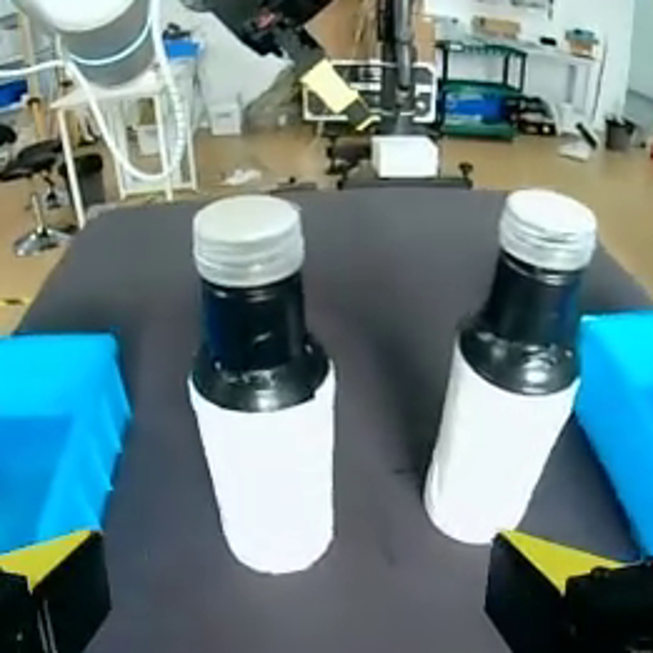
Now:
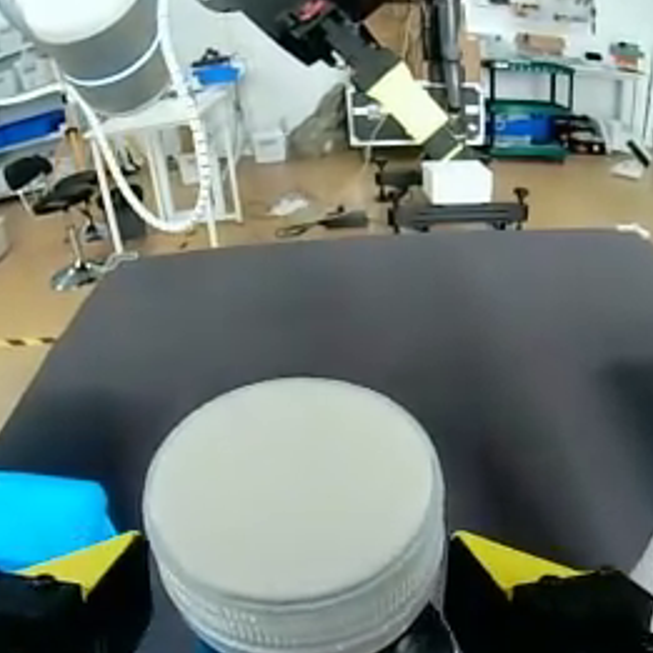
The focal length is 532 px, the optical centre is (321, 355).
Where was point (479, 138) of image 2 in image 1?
[429, 116]
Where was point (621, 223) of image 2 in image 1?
hidden
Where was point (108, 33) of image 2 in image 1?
[111, 25]
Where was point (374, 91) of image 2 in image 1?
[305, 78]
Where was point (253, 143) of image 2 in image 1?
[210, 116]
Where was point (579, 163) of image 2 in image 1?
[528, 143]
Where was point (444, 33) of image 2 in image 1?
[397, 16]
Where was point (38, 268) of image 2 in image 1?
[0, 235]
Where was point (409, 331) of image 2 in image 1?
[335, 260]
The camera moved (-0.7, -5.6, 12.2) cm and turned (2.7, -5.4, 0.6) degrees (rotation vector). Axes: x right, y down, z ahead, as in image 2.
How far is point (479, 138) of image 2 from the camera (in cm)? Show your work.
In image 1: (429, 116)
Lens distortion: too large to triangulate
Depth by eye: about 342.1 cm
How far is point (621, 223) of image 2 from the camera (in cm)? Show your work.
In image 1: hidden, so can't triangulate
Depth by eye: about 249.8 cm
